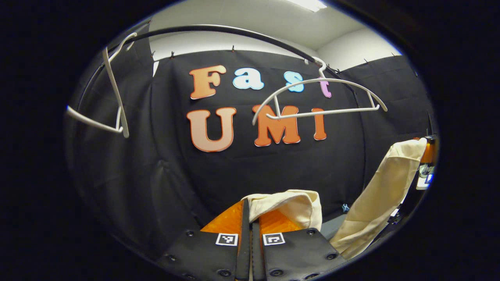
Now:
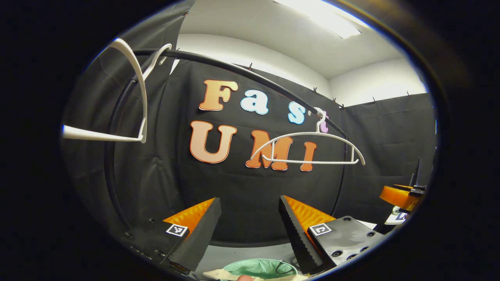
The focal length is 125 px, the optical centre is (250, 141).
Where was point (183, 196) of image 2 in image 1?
[199, 194]
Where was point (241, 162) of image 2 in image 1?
[250, 142]
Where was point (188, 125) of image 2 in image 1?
[185, 118]
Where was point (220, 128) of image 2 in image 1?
[218, 112]
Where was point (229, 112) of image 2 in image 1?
[223, 94]
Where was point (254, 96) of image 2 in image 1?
[245, 73]
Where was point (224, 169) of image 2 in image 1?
[233, 154]
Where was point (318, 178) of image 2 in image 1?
[335, 146]
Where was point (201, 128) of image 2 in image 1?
[198, 117]
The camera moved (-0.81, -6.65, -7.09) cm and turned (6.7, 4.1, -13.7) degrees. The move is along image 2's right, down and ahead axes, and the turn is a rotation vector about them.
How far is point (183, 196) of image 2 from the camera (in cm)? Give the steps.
Match in image 1: (199, 194)
Lens distortion: too large to triangulate
Estimated depth ≈ 77.4 cm
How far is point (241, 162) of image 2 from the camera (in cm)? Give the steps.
Match in image 1: (250, 142)
Lens distortion: small
Without the rotation = (250, 142) rotated by (-6.7, -4.1, 13.7) degrees = (239, 155)
Parallax in y = 155 − 162 = -7 px, too small to triangulate
Estimated depth ≈ 88.0 cm
